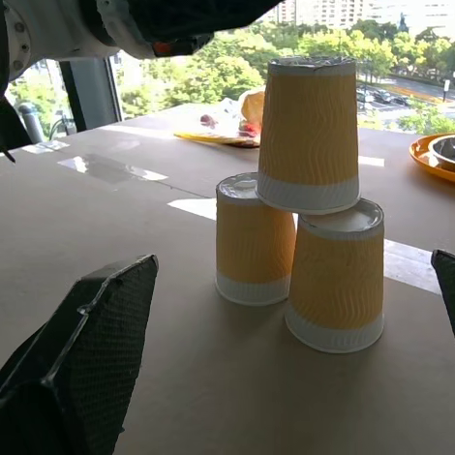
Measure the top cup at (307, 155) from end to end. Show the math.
True size ~ 8.7 cm
Edges: (307, 57), (307, 214)
Size in the image = 214 - 57 = 157 px
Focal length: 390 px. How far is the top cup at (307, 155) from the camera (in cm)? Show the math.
Depth = focal length * true size / size in the image = 390 * 8.7 / 157 = 21.6 cm
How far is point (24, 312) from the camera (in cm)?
29.7
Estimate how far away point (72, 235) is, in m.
0.400
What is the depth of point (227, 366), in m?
0.243
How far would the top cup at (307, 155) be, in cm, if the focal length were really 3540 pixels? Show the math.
Depth = focal length * true size / size in the image = 3540 * 8.7 / 157 = 196.2 cm
